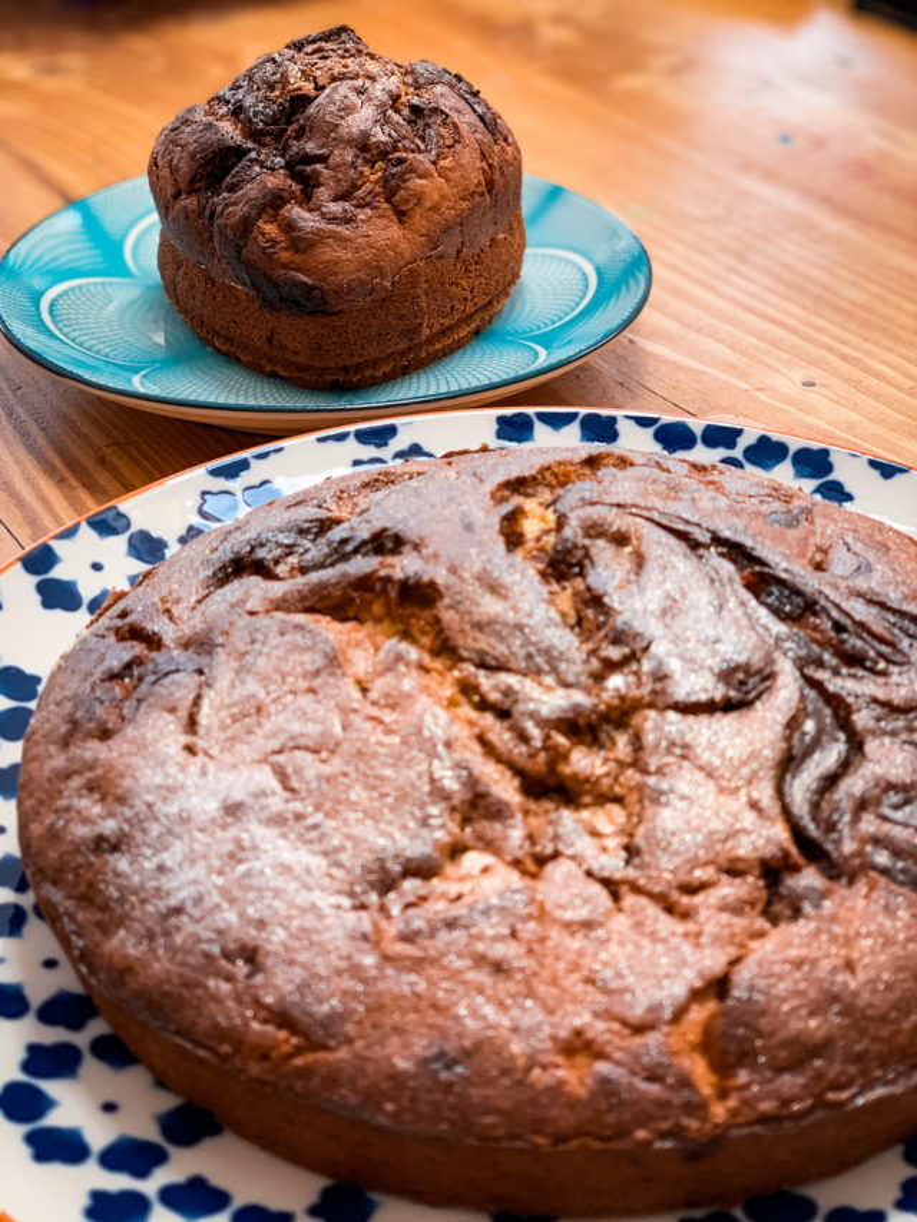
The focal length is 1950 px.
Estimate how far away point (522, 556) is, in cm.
41.7
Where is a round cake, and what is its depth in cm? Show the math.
Pixel: (338, 212)
Edge pixels: (161, 218), (519, 209)
Apparent span = √((519 - 161)² + (218 - 209)²) = 358 px
True span ≈ 10.2 cm
Depth = focal length · true span / apparent span = 1950 · 10.2 / 358 = 55.6 cm
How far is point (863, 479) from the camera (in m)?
0.495
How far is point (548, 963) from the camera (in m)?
0.370
